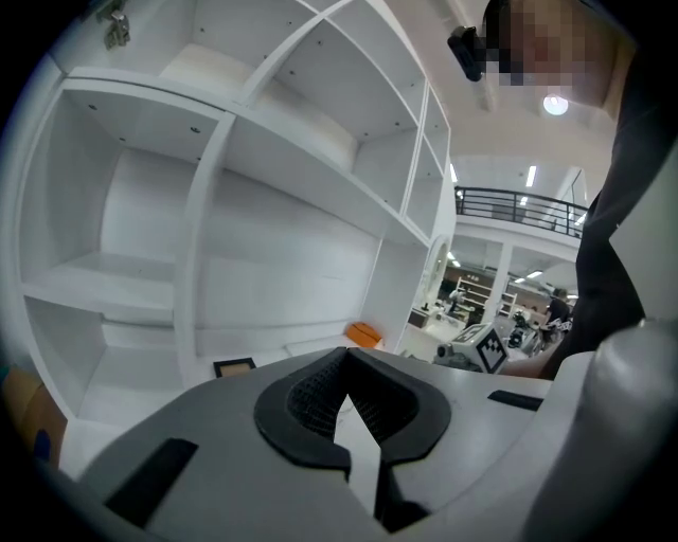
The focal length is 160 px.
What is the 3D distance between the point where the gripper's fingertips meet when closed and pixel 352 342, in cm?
63.2

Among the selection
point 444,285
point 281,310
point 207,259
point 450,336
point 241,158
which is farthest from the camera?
point 444,285

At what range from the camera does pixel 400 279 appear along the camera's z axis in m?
0.682

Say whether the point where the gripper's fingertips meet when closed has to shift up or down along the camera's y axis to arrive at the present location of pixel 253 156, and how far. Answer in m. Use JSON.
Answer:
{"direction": "up", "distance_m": 0.259}

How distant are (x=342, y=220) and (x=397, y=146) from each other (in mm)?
317

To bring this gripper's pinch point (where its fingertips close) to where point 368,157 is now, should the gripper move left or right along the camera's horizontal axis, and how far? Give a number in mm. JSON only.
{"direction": "right", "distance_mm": 82}

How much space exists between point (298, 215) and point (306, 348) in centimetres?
46.4

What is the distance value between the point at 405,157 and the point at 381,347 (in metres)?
0.737

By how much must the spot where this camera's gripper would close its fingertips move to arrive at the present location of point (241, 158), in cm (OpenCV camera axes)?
(-20.4, -27.1, 13.1)

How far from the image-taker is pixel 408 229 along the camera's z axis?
1.493 feet

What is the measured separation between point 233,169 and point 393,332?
2.638 ft

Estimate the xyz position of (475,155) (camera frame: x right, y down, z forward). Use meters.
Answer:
(3.392, -2.973, 2.859)

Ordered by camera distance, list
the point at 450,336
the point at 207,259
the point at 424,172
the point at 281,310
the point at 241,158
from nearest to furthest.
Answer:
1. the point at 241,158
2. the point at 207,259
3. the point at 281,310
4. the point at 424,172
5. the point at 450,336

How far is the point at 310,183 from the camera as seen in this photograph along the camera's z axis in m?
0.318

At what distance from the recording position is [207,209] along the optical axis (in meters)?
0.299

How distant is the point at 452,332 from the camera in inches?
45.93

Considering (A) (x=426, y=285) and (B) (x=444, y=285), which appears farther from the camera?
(B) (x=444, y=285)

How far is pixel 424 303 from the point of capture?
134.2cm

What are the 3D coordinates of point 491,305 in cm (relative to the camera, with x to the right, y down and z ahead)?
(293.7, 68.8, 247.1)

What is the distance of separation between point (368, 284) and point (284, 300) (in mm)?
427

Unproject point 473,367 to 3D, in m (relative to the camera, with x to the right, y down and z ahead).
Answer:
(0.169, 0.126, 0.155)

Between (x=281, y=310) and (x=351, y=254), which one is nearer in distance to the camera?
(x=281, y=310)

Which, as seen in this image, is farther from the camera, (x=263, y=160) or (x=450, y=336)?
(x=450, y=336)

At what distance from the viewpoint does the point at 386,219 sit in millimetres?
432

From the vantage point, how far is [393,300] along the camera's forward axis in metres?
0.694

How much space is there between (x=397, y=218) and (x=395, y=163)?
187 mm

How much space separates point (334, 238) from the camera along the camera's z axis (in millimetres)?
585
